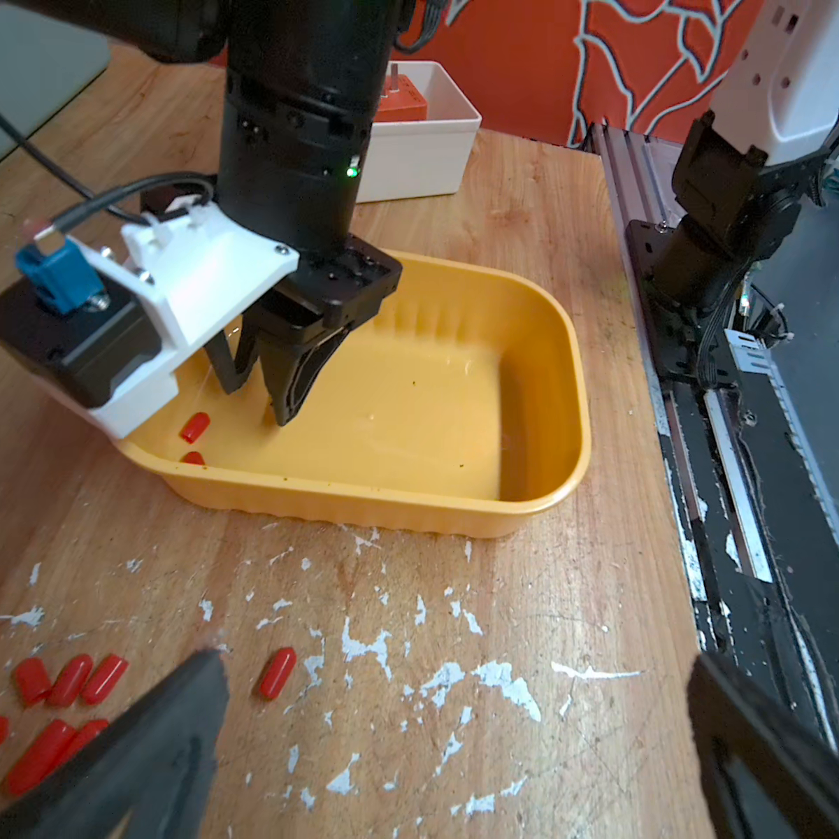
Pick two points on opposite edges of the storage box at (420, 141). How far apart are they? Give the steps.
Actual size ≈ 13.6 cm
Edges: (402, 197), (444, 70)
Apparent size = √((444 - 402)² + (197 - 70)²) = 134 px
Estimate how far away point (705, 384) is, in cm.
36.8
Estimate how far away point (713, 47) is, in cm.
57.1
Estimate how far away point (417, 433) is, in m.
0.312
